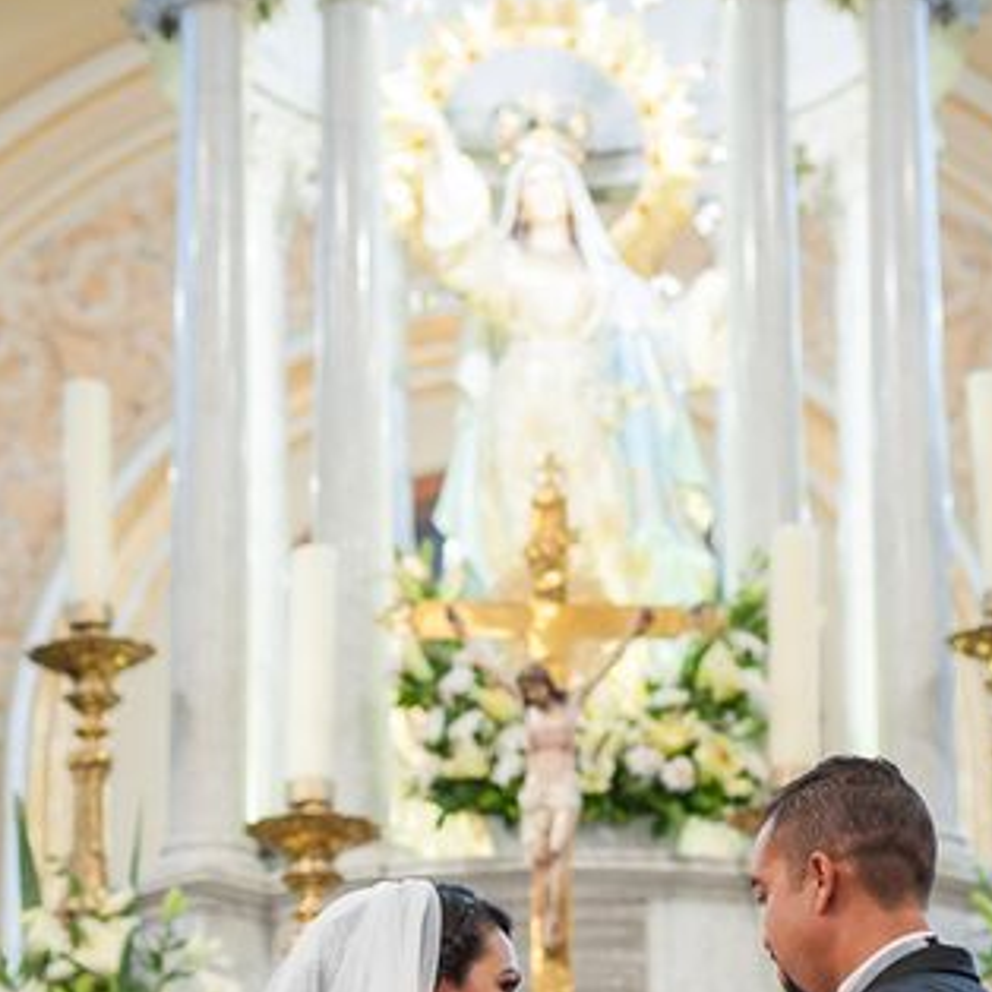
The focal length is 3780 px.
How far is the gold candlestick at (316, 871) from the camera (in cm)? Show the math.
Edges: (282, 883), (376, 827)
Real size: about 20.8 cm
Apparent size = sqrt((376 - 282)^2 + (883 - 827)^2) = 109 px
Depth = focal length * real size / apparent size = 3780 * 20.8 / 109 = 721.3 cm
